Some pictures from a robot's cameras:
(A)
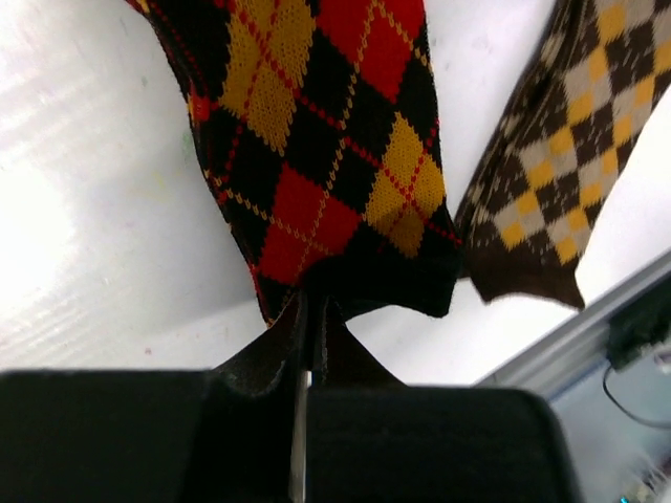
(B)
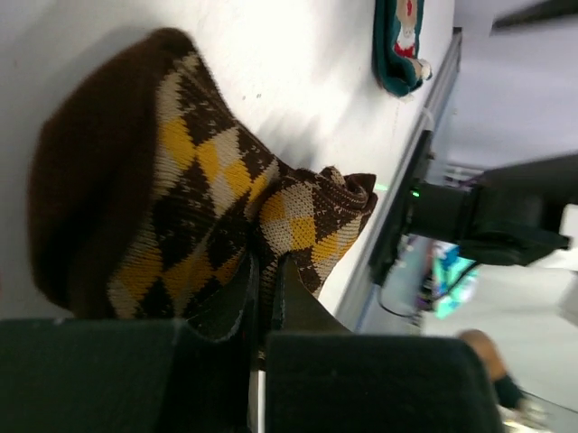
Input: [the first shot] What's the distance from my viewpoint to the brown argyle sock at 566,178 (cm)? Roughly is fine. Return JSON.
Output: {"value_cm": 18}
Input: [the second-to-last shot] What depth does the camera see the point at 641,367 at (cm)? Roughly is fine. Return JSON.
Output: {"value_cm": 36}
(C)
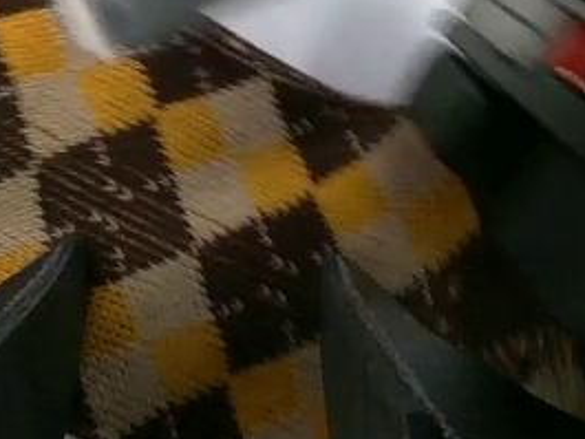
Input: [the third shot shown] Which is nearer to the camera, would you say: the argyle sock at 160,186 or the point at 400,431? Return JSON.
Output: {"value": "point at 400,431"}
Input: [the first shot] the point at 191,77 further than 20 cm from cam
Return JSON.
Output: {"value": false}
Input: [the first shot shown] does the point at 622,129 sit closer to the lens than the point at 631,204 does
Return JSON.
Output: {"value": true}
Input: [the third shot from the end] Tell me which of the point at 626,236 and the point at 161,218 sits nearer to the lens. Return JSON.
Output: {"value": "point at 161,218"}
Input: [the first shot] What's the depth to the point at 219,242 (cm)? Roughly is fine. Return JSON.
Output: {"value_cm": 14}
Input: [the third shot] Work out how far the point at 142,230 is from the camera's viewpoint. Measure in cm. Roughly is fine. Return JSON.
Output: {"value_cm": 15}
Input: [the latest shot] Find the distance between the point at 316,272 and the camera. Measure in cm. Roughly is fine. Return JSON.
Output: {"value_cm": 16}
